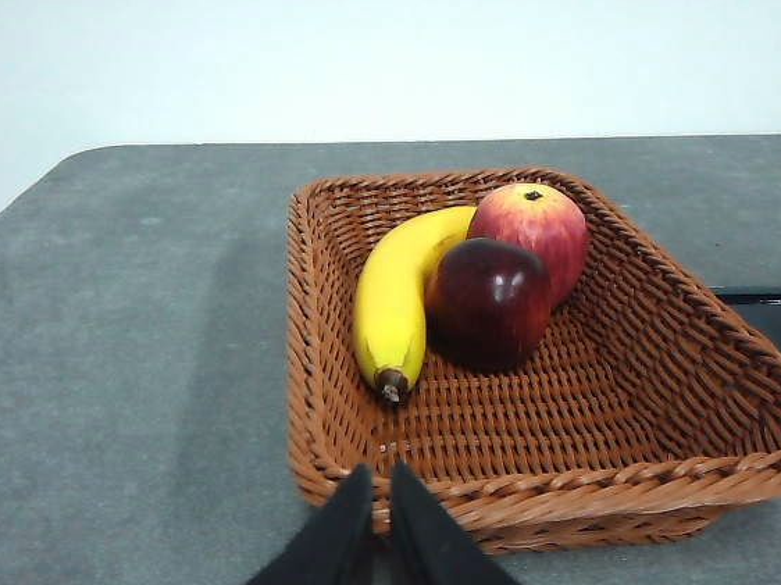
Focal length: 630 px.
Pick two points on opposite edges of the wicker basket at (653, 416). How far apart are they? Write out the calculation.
Actual size ≈ 19.2 cm
Edge pixels: (288, 366), (780, 353)
Apparent size = √((780 - 288)² + (366 - 353)²) = 492 px
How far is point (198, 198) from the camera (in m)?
0.572
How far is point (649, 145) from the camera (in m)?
0.698
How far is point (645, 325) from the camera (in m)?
0.314
